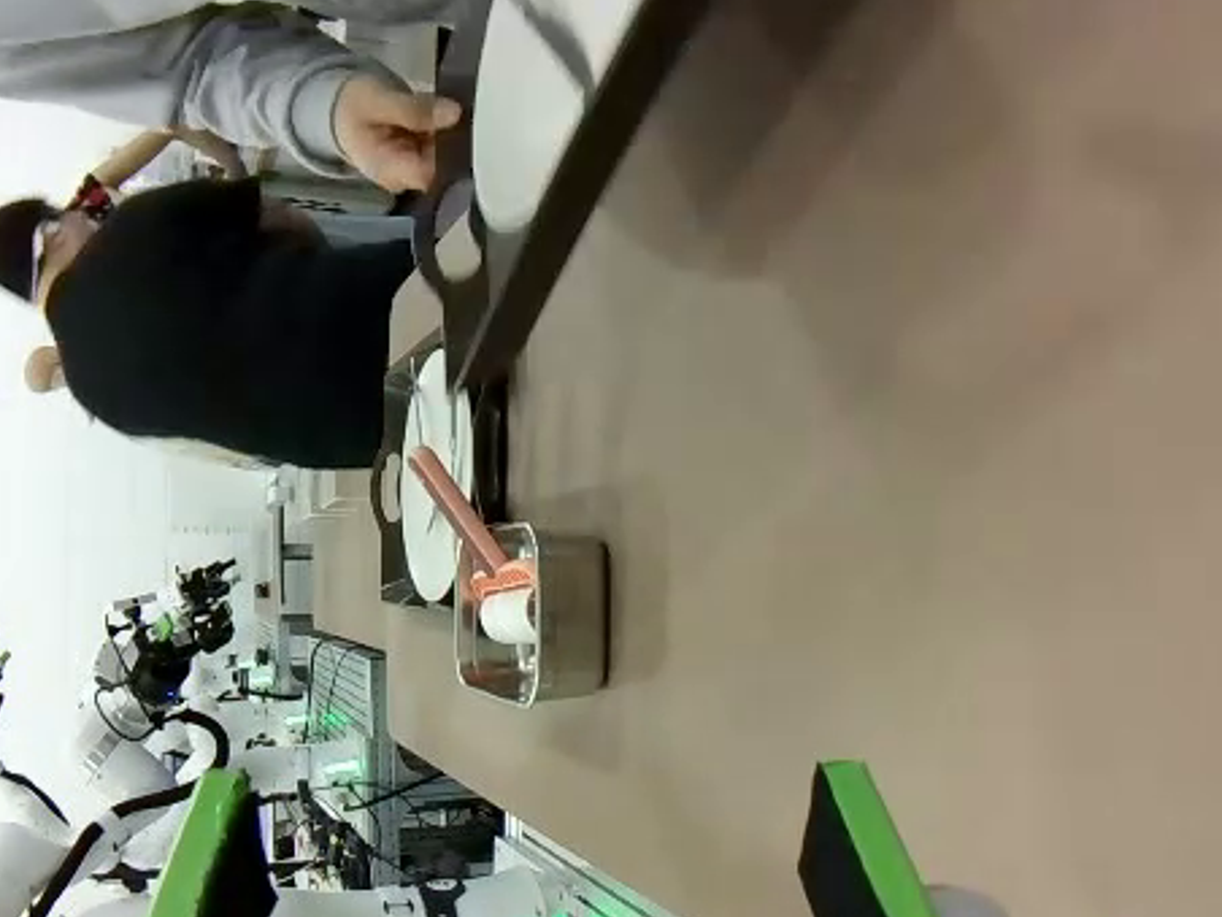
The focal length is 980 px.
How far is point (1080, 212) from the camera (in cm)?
31.3
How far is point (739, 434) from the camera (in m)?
0.52
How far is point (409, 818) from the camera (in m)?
2.16
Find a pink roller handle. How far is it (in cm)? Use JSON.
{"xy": [423, 458], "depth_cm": 71.4}
